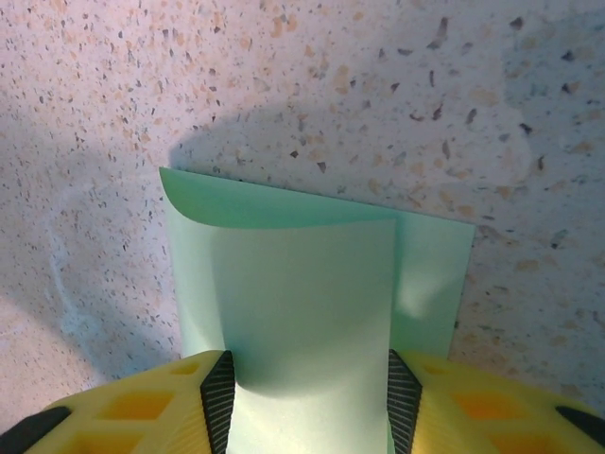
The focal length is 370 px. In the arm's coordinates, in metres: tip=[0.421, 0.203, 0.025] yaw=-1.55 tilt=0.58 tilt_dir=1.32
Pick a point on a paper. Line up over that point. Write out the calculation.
Paper: at (295, 281)
Where the gripper would land: (319, 357)
Offset right in the picture ≈ -0.007 m
Offset up in the picture ≈ 0.020 m
Picture right, in the arm's axes = (cos(yaw), sin(yaw)) = (cos(-1.55), sin(-1.55)) = (0.021, -1.000)
Picture up, in the arm's axes = (-sin(yaw), cos(yaw)) = (1.000, 0.021)
Move = offset right * picture right + offset up * picture up = -0.007 * (0.021, -1.000) + 0.020 * (1.000, 0.021) = (0.020, 0.007) m
Target = tip + move = (0.421, 0.203) + (0.020, 0.007) = (0.441, 0.210) m
Length of the move = sqrt(0.020^2 + 0.007^2) = 0.021 m
Lined up to begin with (within 0.02 m)? 0.021 >= 0.02, so no
